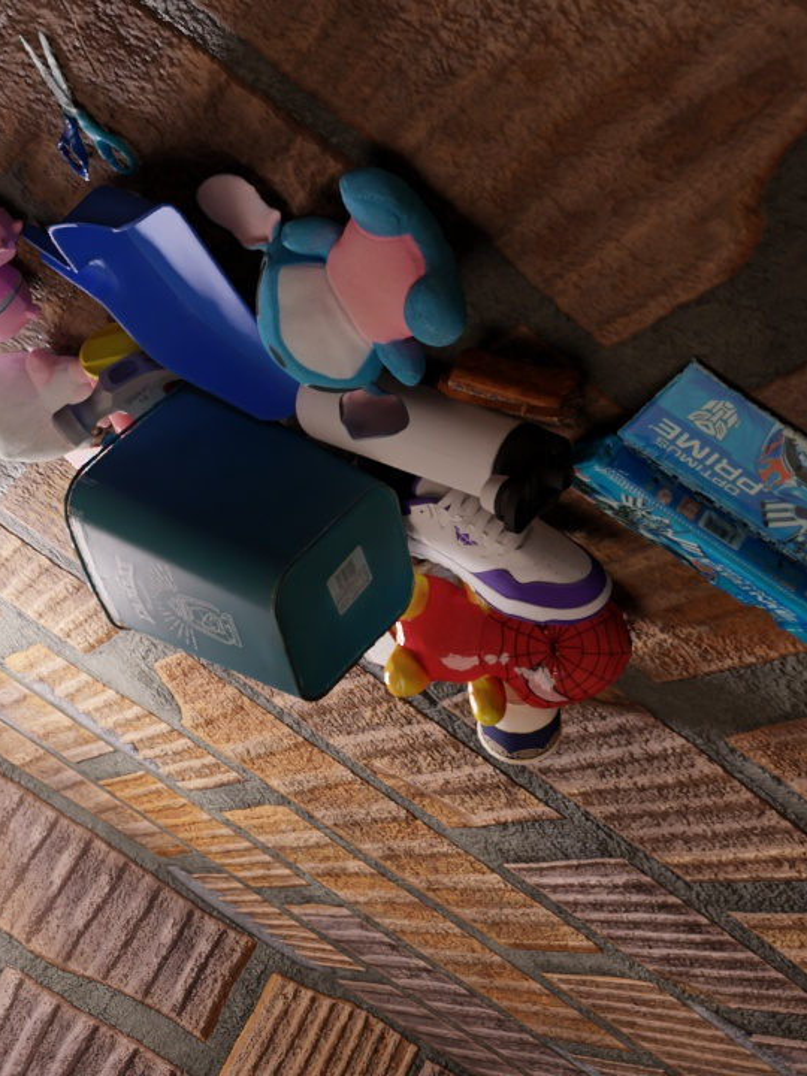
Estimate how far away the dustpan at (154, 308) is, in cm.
109.6
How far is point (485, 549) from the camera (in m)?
1.075
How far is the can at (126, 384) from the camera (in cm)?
125.7
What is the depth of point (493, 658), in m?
1.165
